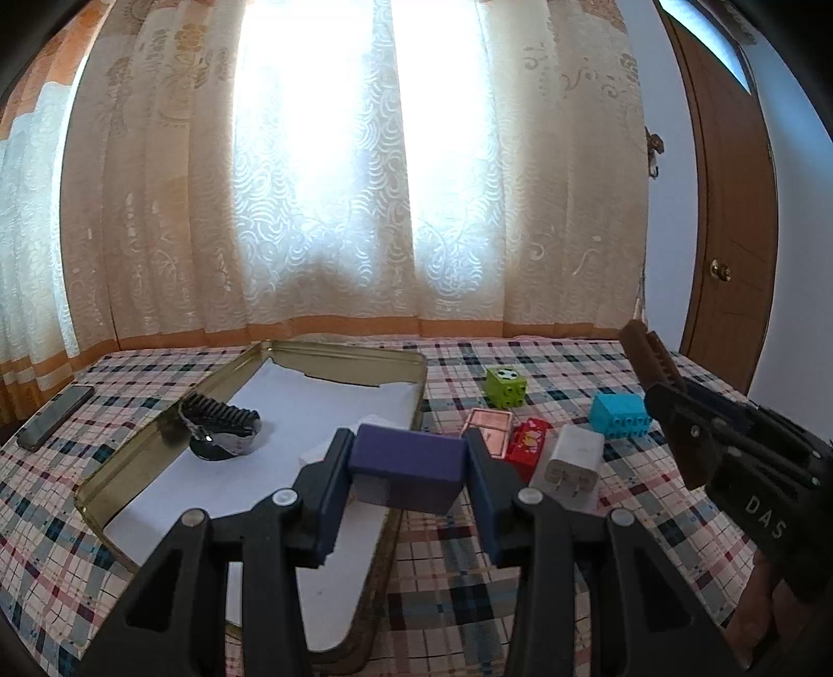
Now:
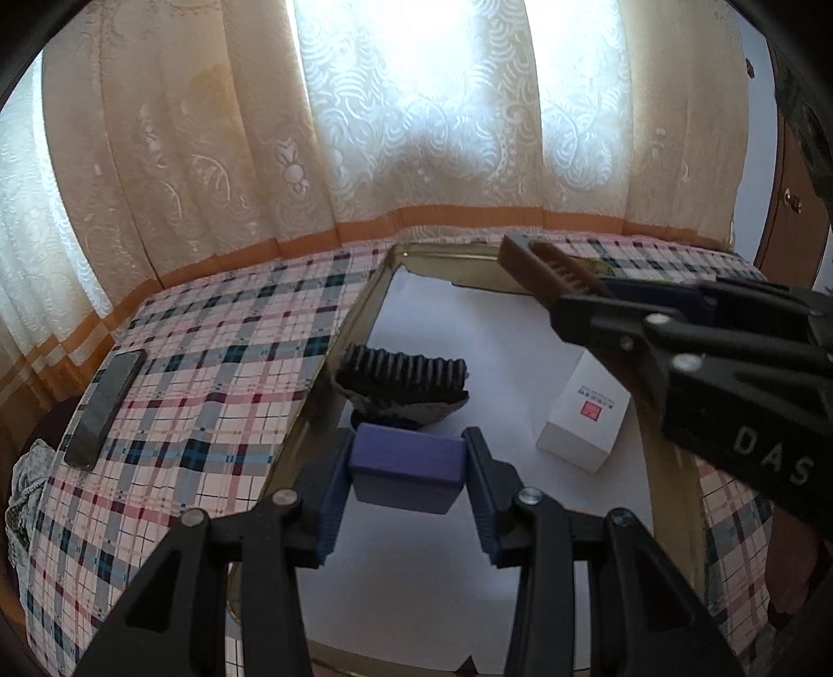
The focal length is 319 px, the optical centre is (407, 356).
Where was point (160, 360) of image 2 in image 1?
[102, 397]
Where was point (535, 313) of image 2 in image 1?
[360, 398]
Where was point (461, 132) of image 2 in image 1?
[345, 253]
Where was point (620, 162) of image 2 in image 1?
[491, 268]
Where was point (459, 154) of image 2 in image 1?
[344, 272]
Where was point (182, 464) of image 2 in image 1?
[94, 457]
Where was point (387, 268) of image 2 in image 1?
[253, 358]
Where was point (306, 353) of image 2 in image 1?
hidden
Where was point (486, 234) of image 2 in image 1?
[365, 341]
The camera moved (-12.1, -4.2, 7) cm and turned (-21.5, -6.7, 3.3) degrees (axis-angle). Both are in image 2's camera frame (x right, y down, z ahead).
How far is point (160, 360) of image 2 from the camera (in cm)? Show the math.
Match in image 1: (102, 397)
Lens distortion: too large to triangulate
Depth by eye ≈ 27.3 cm
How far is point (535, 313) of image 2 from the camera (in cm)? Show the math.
Match in image 1: (360, 398)
Lens distortion: too large to triangulate
Depth by eye ≈ 25.5 cm
